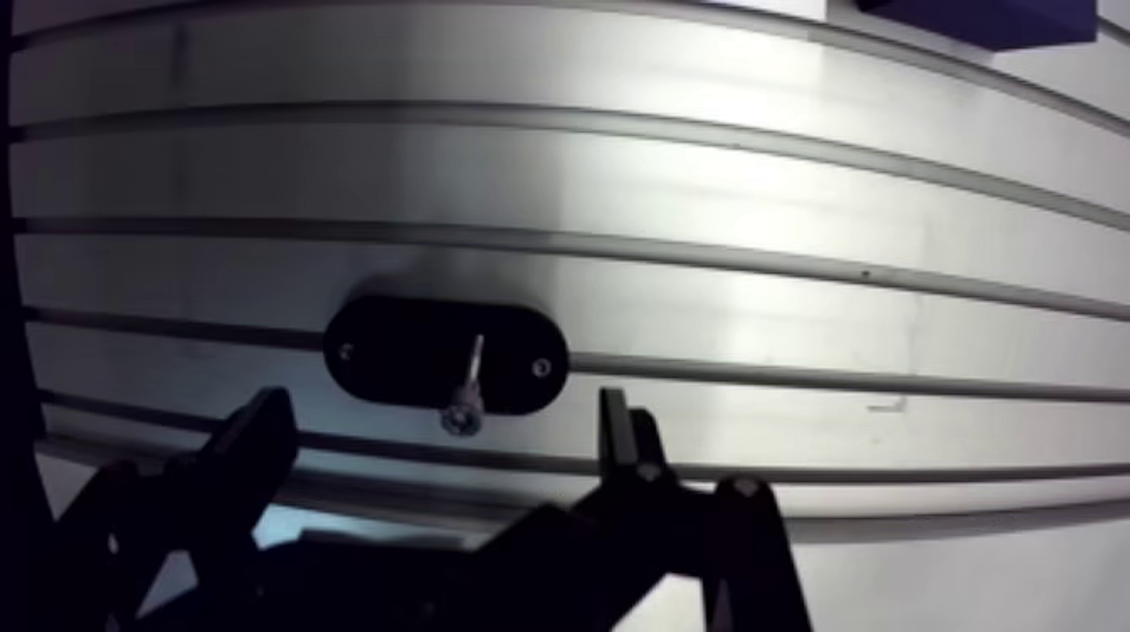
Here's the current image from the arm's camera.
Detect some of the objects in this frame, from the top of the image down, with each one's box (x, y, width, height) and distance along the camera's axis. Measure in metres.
1. black oval plate: [323, 296, 245, 119]; 0.260 m
2. metal bolt: [441, 334, 43, 103]; 0.226 m

